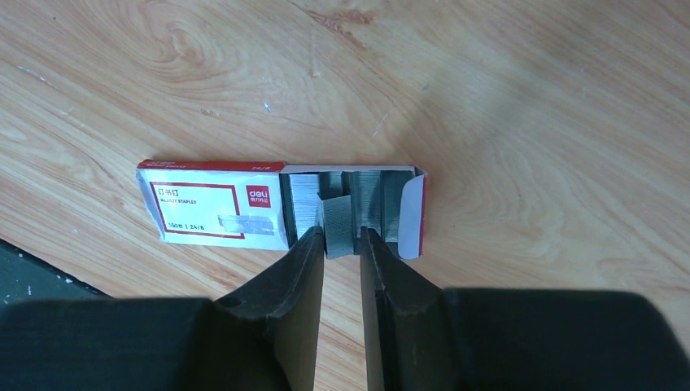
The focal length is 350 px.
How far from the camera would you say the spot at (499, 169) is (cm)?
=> Roughly 13.5 centimetres.
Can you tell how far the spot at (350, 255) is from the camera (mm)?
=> Roughly 167 millimetres.
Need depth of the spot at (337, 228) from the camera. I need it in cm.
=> Roughly 14.8 centimetres.
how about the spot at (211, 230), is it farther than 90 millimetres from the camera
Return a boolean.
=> True
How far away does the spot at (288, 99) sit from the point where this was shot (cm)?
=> Roughly 13.9 centimetres.
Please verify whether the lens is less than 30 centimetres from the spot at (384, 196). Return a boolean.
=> True
